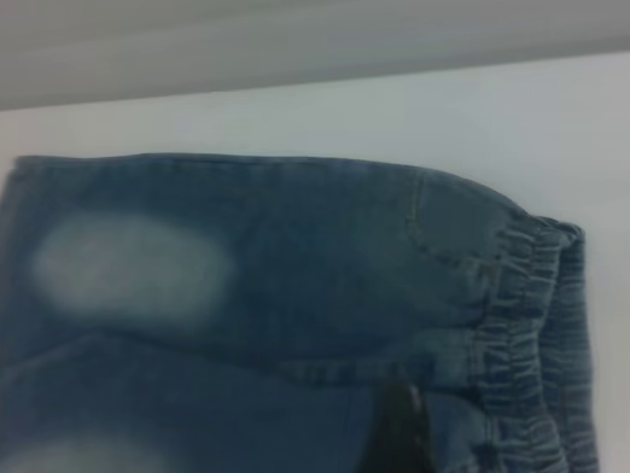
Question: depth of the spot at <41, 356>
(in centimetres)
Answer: Roughly 54.9 cm from the viewpoint.

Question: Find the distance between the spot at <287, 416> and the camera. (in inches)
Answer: Roughly 19.0 in.

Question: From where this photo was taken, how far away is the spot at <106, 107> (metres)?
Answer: Roughly 0.738 m.

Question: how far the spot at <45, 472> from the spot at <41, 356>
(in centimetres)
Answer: Somewhere around 8.7 cm.

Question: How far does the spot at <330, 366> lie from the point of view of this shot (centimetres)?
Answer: 49.2 cm or so.

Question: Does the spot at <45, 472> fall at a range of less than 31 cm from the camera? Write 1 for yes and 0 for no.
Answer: 0

